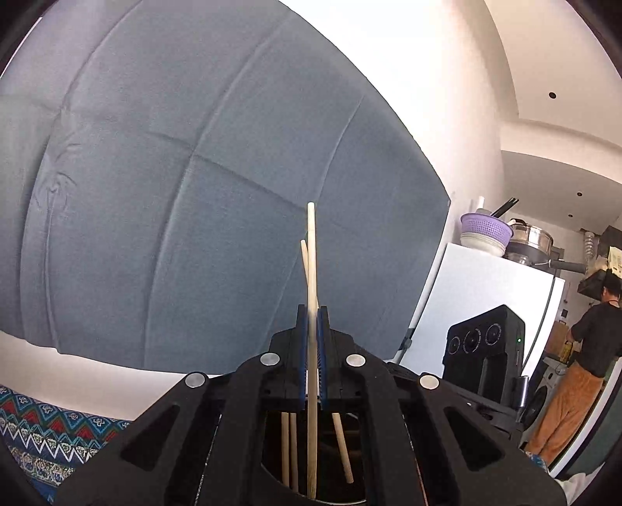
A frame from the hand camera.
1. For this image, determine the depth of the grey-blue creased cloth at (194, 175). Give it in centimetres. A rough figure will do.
approx. 25 centimetres
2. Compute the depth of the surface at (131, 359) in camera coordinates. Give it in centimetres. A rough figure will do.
approx. 25 centimetres
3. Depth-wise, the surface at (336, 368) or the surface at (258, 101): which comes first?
the surface at (336, 368)
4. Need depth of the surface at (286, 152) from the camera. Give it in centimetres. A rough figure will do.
approx. 32 centimetres
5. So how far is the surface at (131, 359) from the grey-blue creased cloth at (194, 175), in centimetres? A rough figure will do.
approx. 27 centimetres
